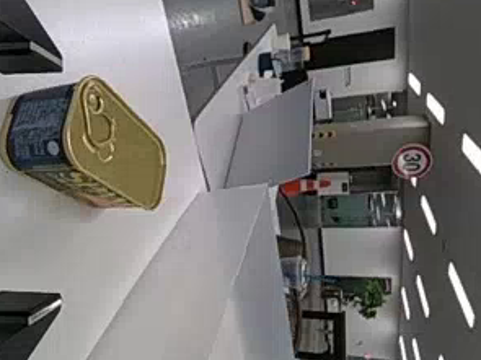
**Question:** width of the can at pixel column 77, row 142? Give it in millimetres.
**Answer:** Approximately 72 mm.

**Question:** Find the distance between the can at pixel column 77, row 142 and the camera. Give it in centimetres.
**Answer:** Maybe 18.1 cm.

